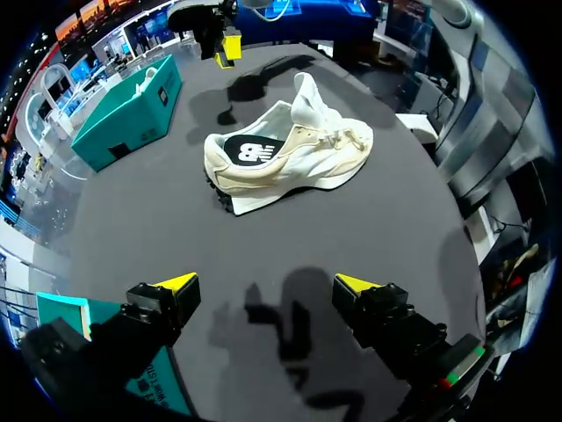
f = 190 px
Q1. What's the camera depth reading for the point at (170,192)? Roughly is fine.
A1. That's 31 cm.

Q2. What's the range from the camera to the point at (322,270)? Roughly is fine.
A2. Depth: 24 cm.

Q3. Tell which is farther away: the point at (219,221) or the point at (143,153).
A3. The point at (143,153) is further.

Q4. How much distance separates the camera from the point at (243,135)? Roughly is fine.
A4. Approximately 24 cm.

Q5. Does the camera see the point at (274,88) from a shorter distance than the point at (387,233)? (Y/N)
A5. N

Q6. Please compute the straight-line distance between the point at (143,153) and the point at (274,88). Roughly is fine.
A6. Best guess: 40 cm.

